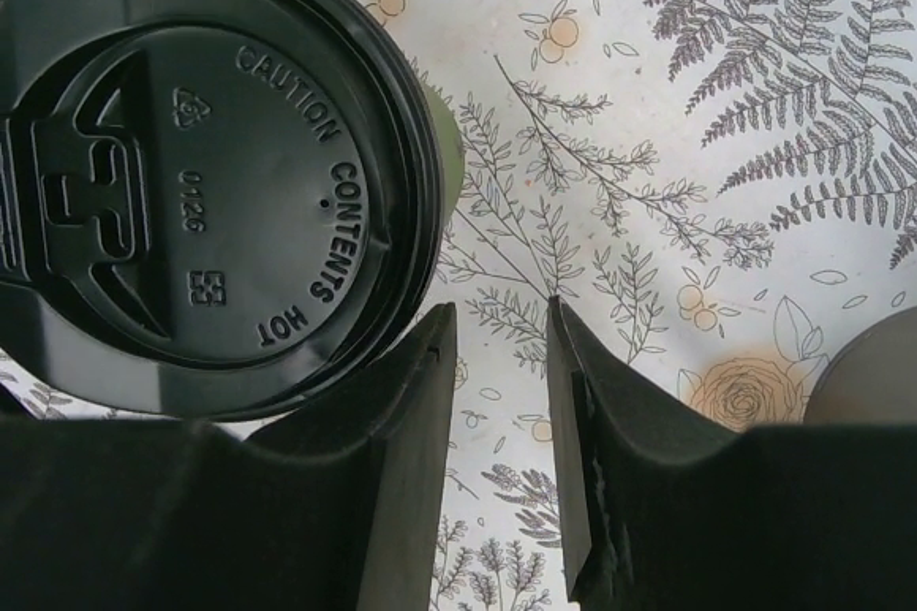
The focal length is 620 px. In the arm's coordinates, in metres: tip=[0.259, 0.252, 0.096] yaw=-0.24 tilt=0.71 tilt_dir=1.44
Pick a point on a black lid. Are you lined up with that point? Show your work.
Black lid: pixel (223, 198)
Where the gripper would land if it went straight down: (524, 253)
Error right in the picture ≈ -0.043 m
Error up in the picture ≈ 0.033 m
Picture right, in the arm's axes = (cos(yaw), sin(yaw)) = (cos(-0.24), sin(-0.24)) = (0.971, -0.238)
Picture up, in the arm's axes = (-sin(yaw), cos(yaw)) = (0.238, 0.971)
Move = error right * picture right + error up * picture up = -0.043 * (0.971, -0.238) + 0.033 * (0.238, 0.971) = (-0.034, 0.042) m
Goal = tip + move = (0.259, 0.252) + (-0.034, 0.042) = (0.225, 0.294) m
Length of the move = sqrt((-0.034)^2 + 0.042^2) = 0.054 m
Lined up (within 0.02 m)? 0.054 >= 0.02, so no
